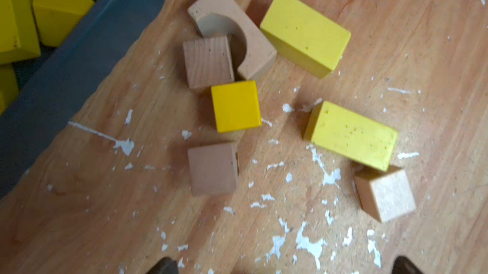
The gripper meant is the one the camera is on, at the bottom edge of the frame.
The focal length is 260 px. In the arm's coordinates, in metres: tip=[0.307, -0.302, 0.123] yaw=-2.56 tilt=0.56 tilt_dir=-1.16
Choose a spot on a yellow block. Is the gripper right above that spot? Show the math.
Yellow block: at (310, 40)
Where the gripper would land: (268, 205)
Error right in the picture ≈ 0.027 m
Error up in the picture ≈ 0.110 m
Picture right, in the arm's axes = (cos(yaw), sin(yaw)) = (cos(-2.56), sin(-2.56)) = (-0.836, -0.549)
Picture up, in the arm's axes = (-sin(yaw), cos(yaw)) = (0.549, -0.836)
Move = error right × picture right + error up × picture up = 0.027 × (-0.836, -0.549) + 0.110 × (0.549, -0.836) = (0.038, -0.107) m
Goal = tip + move = (0.307, -0.302) + (0.038, -0.107) = (0.345, -0.409) m
Length of the move = √(0.038² + (-0.107)²) = 0.114 m
Lined up (within 0.02 m)? 0.114 ≥ 0.02, so no
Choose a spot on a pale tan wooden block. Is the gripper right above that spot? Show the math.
Pale tan wooden block: at (219, 16)
Where the gripper would land: (268, 205)
Error right in the picture ≈ -0.035 m
Error up in the picture ≈ 0.125 m
Picture right, in the arm's axes = (cos(yaw), sin(yaw)) = (cos(-2.56), sin(-2.56)) = (-0.836, -0.549)
Picture up, in the arm's axes = (-sin(yaw), cos(yaw)) = (0.549, -0.836)
Move = error right × picture right + error up × picture up = -0.035 × (-0.836, -0.549) + 0.125 × (0.549, -0.836) = (0.098, -0.085) m
Goal = tip + move = (0.307, -0.302) + (0.098, -0.085) = (0.405, -0.387) m
Length of the move = √(0.098² + (-0.085)²) = 0.130 m
Lined up (within 0.02 m)? 0.130 ≥ 0.02, so no
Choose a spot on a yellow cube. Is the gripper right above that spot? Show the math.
Yellow cube: at (237, 112)
Where the gripper would land: (268, 205)
Error right in the picture ≈ -0.023 m
Error up in the picture ≈ 0.064 m
Picture right, in the arm's axes = (cos(yaw), sin(yaw)) = (cos(-2.56), sin(-2.56)) = (-0.836, -0.549)
Picture up, in the arm's axes = (-sin(yaw), cos(yaw)) = (0.549, -0.836)
Move = error right × picture right + error up × picture up = -0.023 × (-0.836, -0.549) + 0.064 × (0.549, -0.836) = (0.054, -0.041) m
Goal = tip + move = (0.307, -0.302) + (0.054, -0.041) = (0.361, -0.343) m
Length of the move = √(0.054² + (-0.041)²) = 0.068 m
Lined up (within 0.02 m)? 0.068 ≥ 0.02, so no
